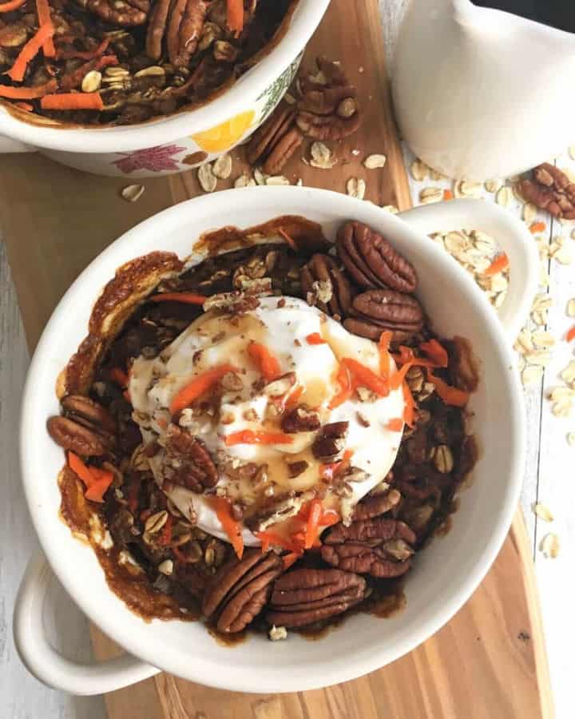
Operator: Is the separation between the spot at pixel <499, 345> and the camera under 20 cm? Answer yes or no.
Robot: no
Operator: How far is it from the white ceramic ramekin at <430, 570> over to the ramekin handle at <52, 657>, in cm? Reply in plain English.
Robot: Straight-line distance, the white ceramic ramekin at <430, 570> to the ramekin handle at <52, 657>: 11.2 cm.
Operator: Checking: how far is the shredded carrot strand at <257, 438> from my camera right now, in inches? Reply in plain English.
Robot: The camera sees the shredded carrot strand at <257, 438> at a depth of 13.1 in.
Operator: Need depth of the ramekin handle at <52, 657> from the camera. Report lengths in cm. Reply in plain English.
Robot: The distance from the camera to the ramekin handle at <52, 657> is 33.6 cm.
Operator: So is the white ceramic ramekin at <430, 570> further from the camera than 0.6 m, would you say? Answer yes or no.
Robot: no
